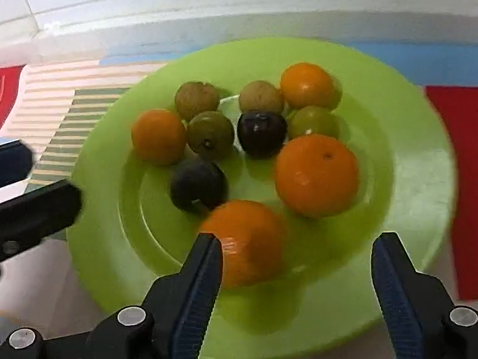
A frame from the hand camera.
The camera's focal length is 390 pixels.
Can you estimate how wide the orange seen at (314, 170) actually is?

0.039m

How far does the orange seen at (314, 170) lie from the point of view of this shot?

0.174m

